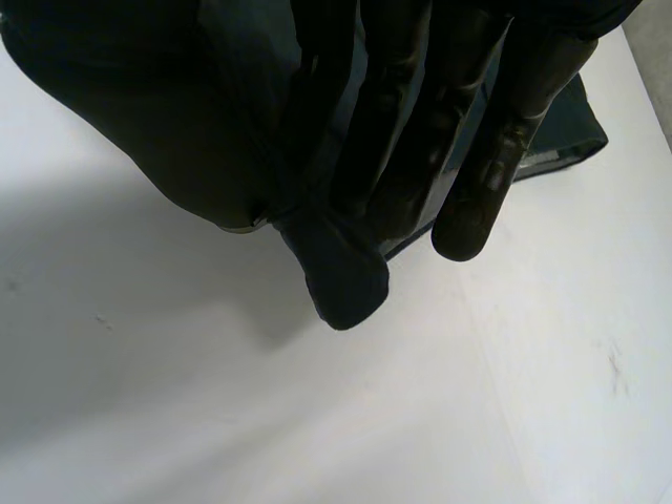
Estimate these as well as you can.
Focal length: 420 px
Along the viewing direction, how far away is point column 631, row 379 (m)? 0.365 metres
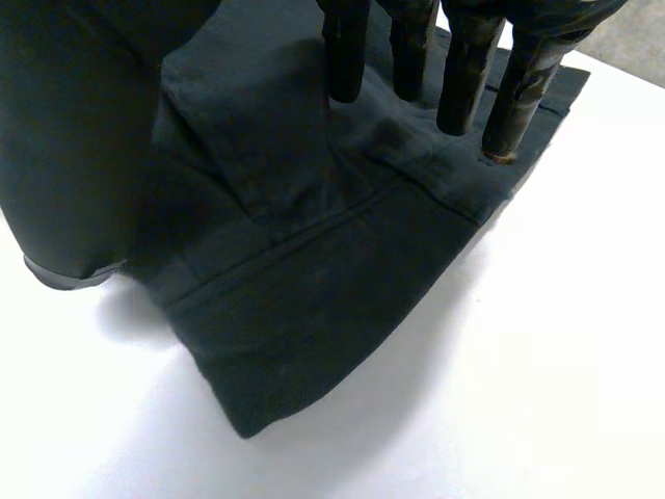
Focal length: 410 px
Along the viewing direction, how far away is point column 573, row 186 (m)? 0.251 metres
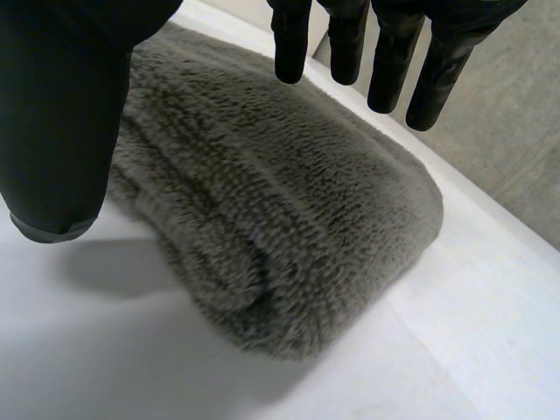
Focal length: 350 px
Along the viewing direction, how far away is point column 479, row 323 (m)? 0.217 metres
